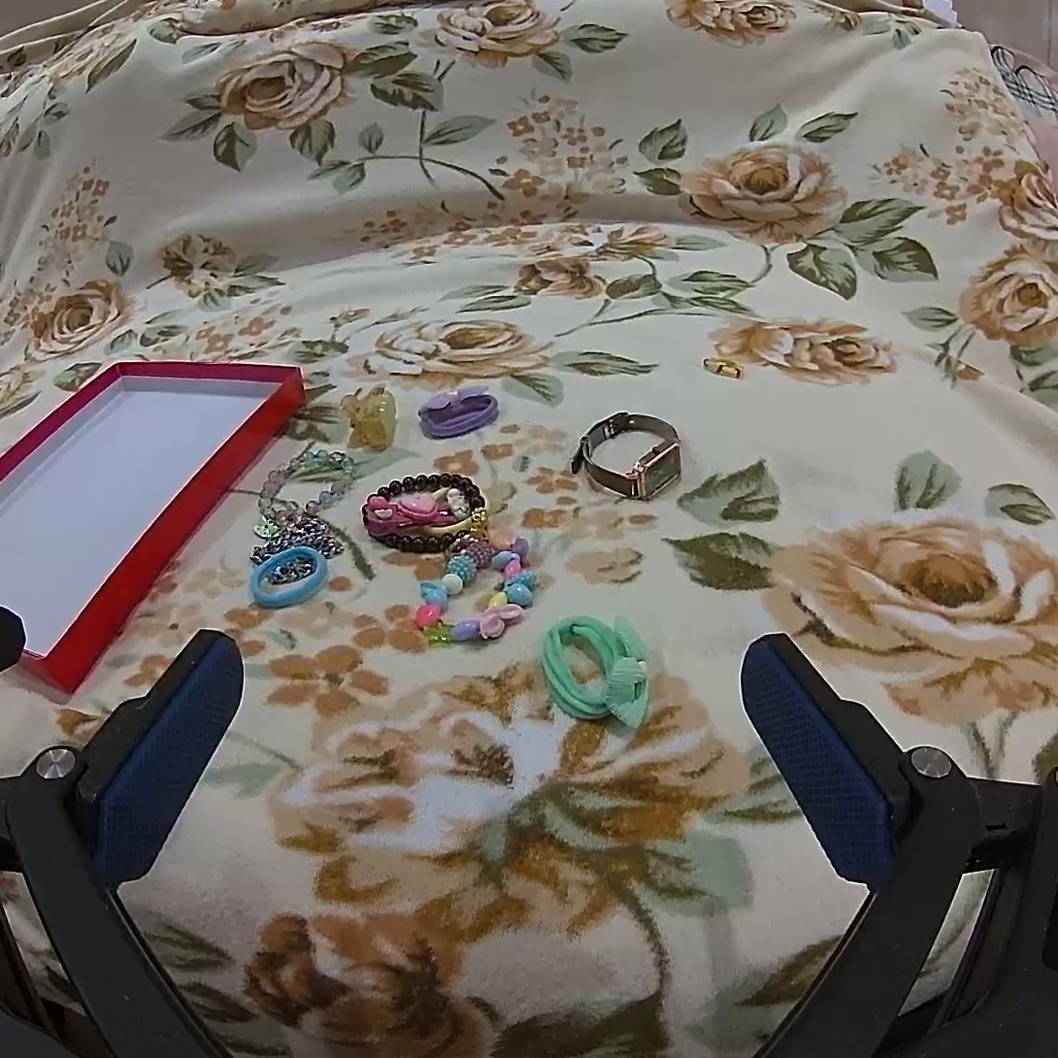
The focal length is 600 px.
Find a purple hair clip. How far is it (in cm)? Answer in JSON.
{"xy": [463, 412], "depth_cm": 38.7}
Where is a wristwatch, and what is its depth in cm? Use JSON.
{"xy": [657, 468], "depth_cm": 30.8}
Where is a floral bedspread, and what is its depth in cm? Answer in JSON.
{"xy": [754, 206], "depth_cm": 57.3}
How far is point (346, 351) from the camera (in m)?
0.490
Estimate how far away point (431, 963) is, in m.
0.132
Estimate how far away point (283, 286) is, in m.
0.633
